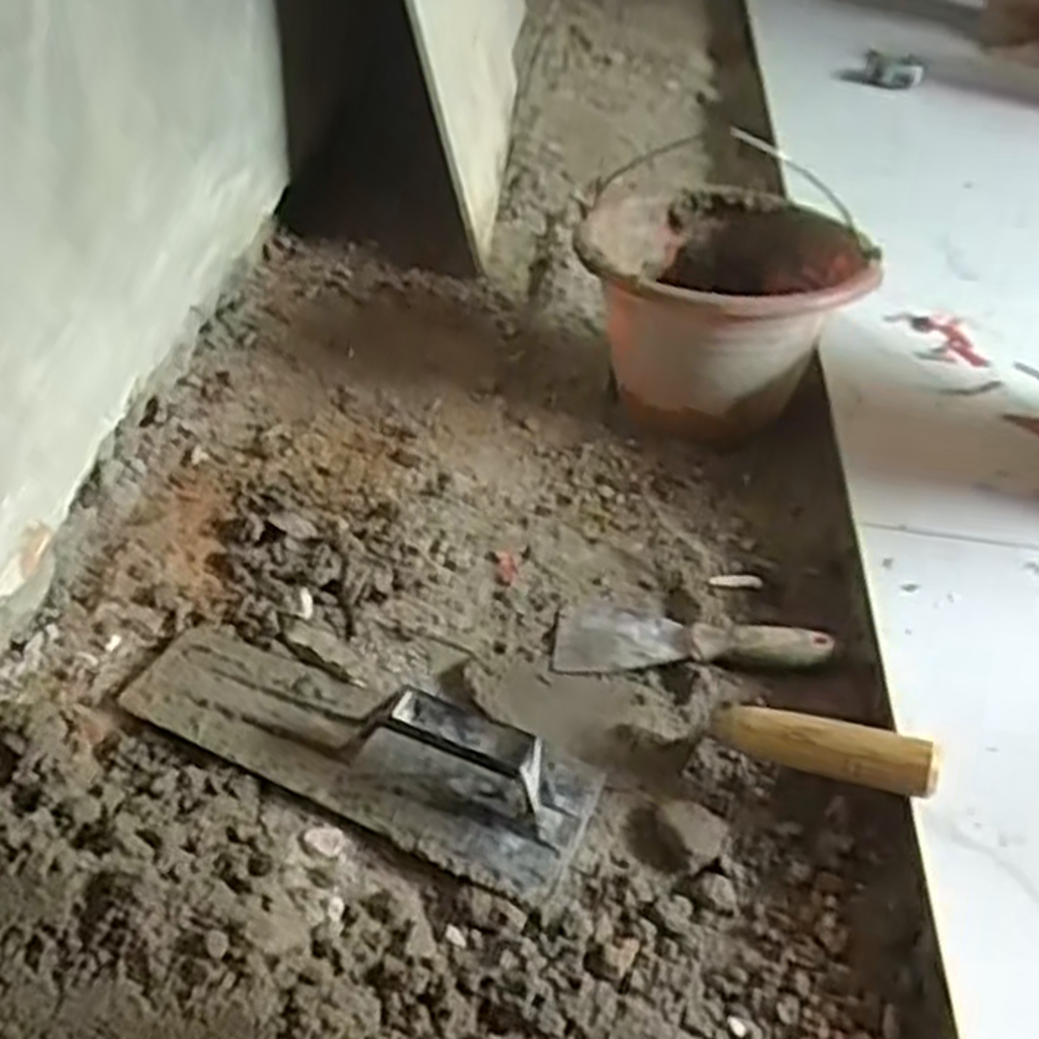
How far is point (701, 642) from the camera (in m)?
0.740
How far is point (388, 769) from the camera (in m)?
0.625
